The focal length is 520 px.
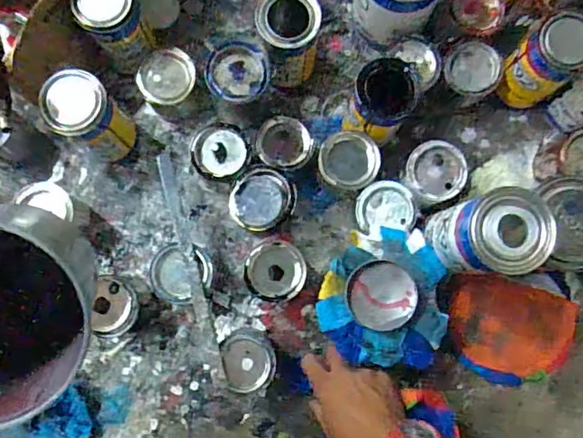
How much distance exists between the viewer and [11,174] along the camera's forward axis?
683 millimetres

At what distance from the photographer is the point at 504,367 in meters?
0.67

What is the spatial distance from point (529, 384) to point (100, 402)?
0.56 m

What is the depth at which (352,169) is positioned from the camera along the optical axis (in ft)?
2.35

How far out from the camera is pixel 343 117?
0.71 m

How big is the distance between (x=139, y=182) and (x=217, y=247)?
0.443 feet

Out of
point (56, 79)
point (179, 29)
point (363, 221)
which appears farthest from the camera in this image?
point (179, 29)

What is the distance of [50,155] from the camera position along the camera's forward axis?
689 mm

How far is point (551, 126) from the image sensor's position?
712mm

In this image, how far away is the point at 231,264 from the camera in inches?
26.99

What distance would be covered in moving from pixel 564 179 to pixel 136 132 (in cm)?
53.0

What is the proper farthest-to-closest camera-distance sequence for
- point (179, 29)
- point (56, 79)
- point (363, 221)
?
1. point (179, 29)
2. point (363, 221)
3. point (56, 79)

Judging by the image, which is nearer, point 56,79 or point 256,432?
point 56,79

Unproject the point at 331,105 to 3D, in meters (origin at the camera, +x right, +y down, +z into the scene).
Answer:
(0.054, -0.153, 0.712)

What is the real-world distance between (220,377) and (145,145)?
0.32 meters

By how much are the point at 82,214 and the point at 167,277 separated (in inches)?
6.18

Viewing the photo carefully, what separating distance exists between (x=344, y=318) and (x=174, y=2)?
1.537 feet

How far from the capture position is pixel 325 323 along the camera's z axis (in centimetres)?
57.3

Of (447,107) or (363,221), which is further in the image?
(447,107)

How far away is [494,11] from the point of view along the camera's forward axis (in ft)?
2.19

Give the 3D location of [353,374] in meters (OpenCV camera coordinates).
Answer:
(0.066, 0.165, 0.550)

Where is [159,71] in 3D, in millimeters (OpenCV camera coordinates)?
(-164, -181, 651)
